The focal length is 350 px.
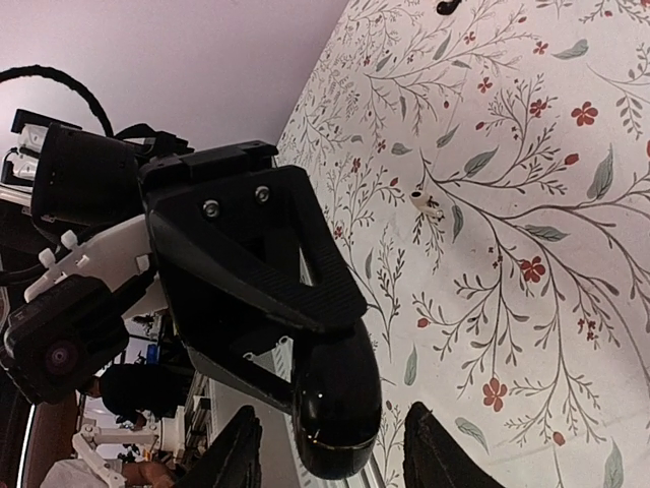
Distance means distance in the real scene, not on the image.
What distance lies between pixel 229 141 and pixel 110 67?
1.042 ft

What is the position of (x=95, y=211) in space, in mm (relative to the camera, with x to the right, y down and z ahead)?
(-130, -17, 166)

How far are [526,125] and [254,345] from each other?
0.21 meters

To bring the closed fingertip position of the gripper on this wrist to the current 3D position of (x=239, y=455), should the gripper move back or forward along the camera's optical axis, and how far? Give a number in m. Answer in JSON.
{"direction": "back", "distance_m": 0.022}

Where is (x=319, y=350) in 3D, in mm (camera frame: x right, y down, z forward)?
(-2, 29, 90)

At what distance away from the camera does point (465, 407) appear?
0.18m

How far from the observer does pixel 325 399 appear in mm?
81

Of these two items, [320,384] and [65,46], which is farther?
[65,46]

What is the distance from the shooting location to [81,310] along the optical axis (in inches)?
4.17

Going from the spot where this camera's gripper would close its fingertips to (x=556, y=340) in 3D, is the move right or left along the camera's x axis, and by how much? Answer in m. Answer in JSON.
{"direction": "right", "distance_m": 0.116}

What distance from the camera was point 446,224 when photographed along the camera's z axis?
9.37 inches

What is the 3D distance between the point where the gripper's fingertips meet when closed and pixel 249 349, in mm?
70

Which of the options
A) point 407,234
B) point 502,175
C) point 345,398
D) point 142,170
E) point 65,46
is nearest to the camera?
point 345,398

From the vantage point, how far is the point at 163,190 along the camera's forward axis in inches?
4.78

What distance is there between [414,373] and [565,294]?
4.75 inches

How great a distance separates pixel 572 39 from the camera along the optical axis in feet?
0.52

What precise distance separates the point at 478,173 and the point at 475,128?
0.123 feet

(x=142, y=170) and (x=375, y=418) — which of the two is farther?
(x=142, y=170)

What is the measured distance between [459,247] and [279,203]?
0.460 feet

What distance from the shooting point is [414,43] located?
1.067 feet

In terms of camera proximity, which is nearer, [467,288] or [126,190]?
[126,190]

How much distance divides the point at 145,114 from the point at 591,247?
0.77 metres

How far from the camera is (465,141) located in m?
0.24

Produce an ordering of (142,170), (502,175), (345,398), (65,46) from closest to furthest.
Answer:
(345,398) < (142,170) < (502,175) < (65,46)

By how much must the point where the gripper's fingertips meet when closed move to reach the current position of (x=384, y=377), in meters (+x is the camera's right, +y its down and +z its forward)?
(0.044, 0.054, 0.161)

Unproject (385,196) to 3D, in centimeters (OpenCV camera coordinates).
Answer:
(5.5, -4.1, 31.5)

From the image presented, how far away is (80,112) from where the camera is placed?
0.58 meters
